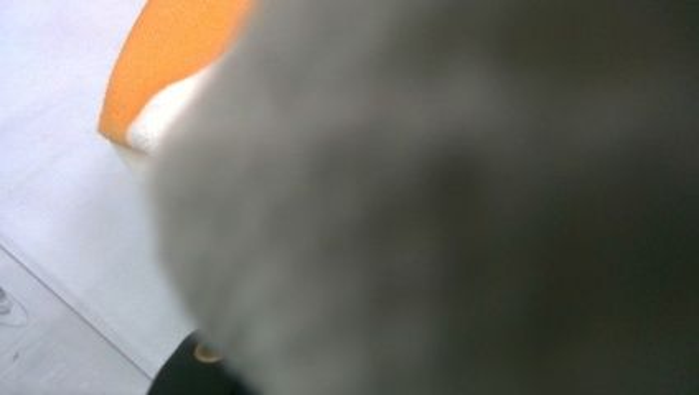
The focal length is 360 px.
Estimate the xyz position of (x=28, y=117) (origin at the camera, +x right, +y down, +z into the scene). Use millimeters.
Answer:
(-134, -33, 148)

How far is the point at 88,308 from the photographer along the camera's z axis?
0.359ft

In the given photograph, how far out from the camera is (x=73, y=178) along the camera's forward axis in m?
0.134

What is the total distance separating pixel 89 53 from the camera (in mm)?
171

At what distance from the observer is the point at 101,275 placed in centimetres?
11.5

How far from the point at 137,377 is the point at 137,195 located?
0.063 meters

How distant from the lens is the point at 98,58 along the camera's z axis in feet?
0.556

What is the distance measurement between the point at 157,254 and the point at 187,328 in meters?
0.028

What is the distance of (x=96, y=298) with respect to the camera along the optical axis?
11.1 cm

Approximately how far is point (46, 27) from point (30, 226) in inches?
4.77

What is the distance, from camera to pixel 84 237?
0.399 feet

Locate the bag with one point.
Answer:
(454, 204)

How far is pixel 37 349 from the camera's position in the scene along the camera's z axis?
103 mm

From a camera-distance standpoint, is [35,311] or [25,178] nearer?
[35,311]

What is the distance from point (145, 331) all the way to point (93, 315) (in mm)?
18

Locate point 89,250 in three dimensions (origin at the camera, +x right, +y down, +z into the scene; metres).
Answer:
(-0.087, 0.018, 0.119)

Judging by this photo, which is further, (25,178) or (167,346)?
(25,178)

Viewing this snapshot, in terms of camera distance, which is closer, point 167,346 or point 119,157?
point 167,346
